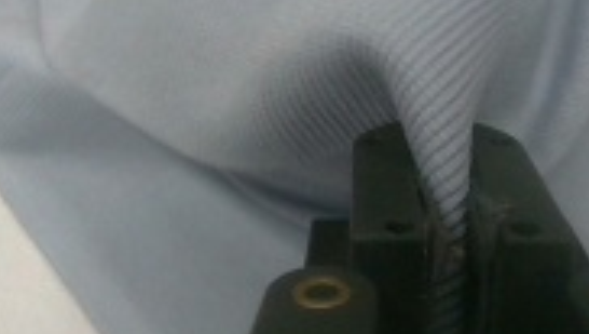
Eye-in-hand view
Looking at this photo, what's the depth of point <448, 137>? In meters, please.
About 0.092 meters.
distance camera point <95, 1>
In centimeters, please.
About 17.7 centimeters.
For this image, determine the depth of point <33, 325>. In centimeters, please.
About 16.3 centimeters.
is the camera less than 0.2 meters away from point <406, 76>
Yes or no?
Yes.
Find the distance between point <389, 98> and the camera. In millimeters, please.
About 102 millimeters.
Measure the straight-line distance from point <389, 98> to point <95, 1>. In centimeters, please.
About 10.3 centimeters.
